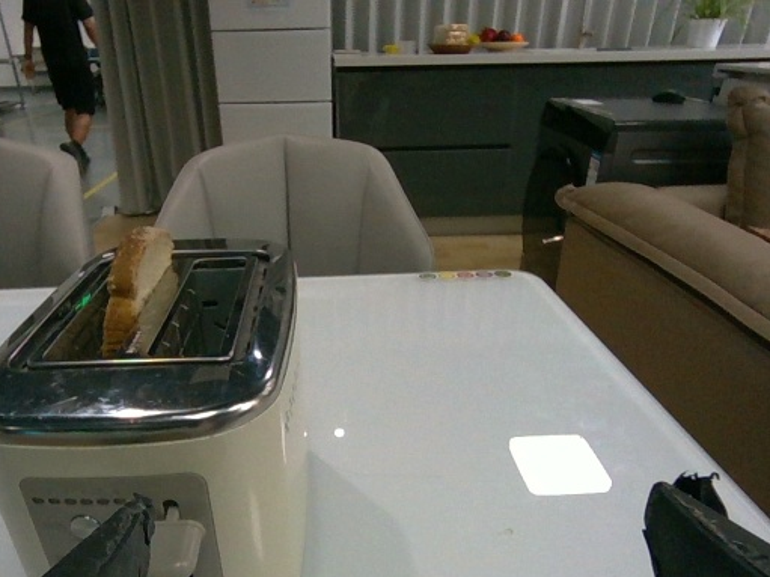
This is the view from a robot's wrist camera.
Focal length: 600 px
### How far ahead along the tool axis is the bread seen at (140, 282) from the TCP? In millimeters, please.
Roughly 244 mm

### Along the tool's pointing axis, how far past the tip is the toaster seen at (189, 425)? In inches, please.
Roughly 5.2 in

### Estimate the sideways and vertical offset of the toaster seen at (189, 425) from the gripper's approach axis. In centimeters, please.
Left: 6.6 cm, down: 7.8 cm

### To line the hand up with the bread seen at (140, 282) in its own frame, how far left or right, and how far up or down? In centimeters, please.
Left: 11.4 cm, down: 5.9 cm

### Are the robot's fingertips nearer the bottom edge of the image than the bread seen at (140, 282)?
Yes

